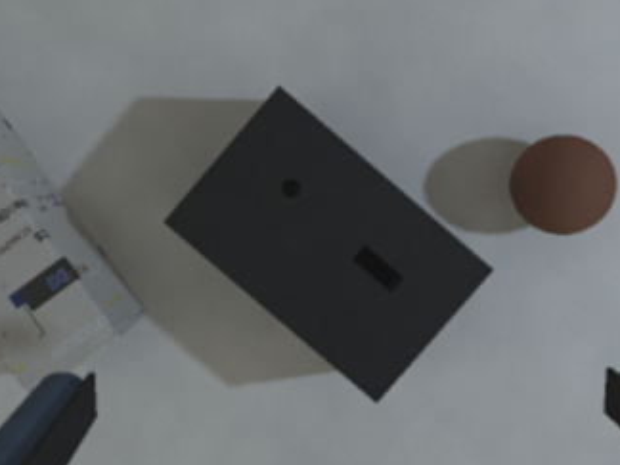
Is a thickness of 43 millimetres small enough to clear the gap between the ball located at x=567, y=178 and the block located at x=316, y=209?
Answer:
no
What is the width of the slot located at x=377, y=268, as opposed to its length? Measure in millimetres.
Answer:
7
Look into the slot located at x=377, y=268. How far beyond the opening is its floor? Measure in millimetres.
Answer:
14
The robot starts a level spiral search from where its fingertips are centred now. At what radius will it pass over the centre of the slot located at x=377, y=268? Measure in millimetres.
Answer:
19
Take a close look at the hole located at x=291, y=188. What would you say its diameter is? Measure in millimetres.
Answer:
7
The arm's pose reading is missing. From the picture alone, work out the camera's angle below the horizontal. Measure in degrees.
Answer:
85
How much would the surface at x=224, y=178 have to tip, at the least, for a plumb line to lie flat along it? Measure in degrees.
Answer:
90
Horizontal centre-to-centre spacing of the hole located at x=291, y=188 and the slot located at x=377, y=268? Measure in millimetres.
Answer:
42
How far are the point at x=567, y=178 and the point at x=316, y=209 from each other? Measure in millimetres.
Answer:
94
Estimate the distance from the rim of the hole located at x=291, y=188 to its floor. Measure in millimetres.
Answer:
5
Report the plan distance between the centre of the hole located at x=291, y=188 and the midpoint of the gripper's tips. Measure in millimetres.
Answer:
40
